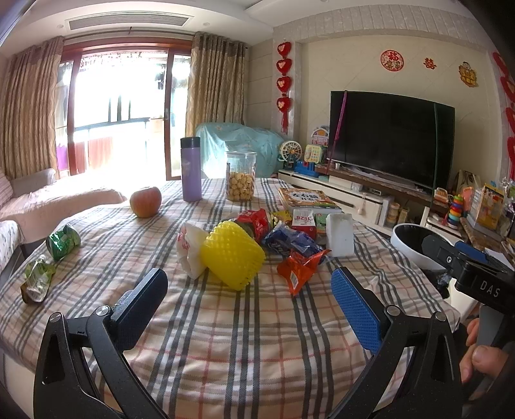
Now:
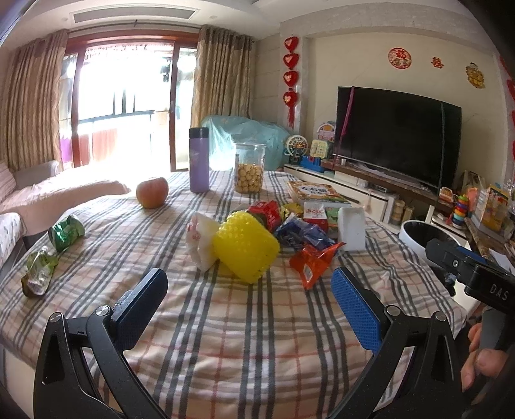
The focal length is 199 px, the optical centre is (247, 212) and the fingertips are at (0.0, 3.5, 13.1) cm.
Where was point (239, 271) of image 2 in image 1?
[227, 279]
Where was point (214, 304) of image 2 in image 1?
[203, 310]
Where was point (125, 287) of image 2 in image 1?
[119, 295]
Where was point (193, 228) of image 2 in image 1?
[183, 238]
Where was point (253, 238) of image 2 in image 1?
[239, 247]
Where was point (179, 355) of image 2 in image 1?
[169, 358]
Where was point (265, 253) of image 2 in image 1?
[251, 261]
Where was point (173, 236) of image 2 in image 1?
[165, 245]
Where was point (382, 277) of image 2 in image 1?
[371, 282]
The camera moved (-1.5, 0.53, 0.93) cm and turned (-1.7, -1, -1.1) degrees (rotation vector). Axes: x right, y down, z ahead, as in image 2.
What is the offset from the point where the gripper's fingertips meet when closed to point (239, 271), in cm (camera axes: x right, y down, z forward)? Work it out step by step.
In image 1: (227, 279)
Lens distortion: too large to triangulate
Depth by eye ≈ 25.4 cm
Right of the camera ≈ -1.1 cm
Down from the camera ≈ 7.8 cm
Offset = (right, down, depth) - fingertips = (-1.1, 7.8, 25.4) - (0.0, 3.5, 13.1) = (-1.1, 4.3, 12.3) cm
Would closing now pinch that exact spot? no
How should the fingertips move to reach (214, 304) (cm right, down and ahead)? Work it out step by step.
In image 1: (203, 310)
Lens distortion: too large to triangulate
Depth by eye ≈ 22.8 cm
Right of the camera ≈ -4.2 cm
Down from the camera ≈ 11.5 cm
Offset = (right, down, depth) - fingertips = (-4.2, 11.5, 22.8) - (0.0, 3.5, 13.1) = (-4.2, 8.0, 9.7) cm
Would closing now pinch that exact spot? no
